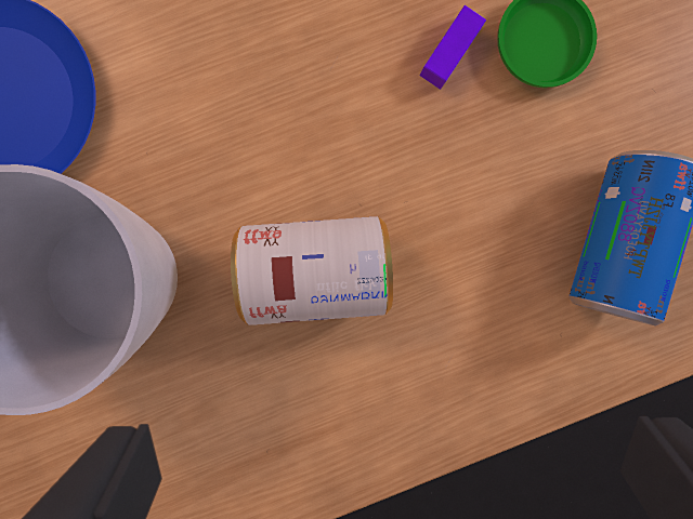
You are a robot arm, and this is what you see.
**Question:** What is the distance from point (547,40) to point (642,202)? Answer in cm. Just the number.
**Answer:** 15.6

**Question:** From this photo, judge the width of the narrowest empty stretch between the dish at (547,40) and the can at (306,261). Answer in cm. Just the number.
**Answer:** 16.3

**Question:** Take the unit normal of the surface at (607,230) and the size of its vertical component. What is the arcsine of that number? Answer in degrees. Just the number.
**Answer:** 24

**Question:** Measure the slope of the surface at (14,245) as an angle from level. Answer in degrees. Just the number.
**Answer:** 80

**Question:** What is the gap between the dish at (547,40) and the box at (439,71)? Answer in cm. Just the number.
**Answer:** 1.3

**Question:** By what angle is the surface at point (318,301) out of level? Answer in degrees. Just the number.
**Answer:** 33

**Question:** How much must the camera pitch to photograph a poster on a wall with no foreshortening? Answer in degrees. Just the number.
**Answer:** 88

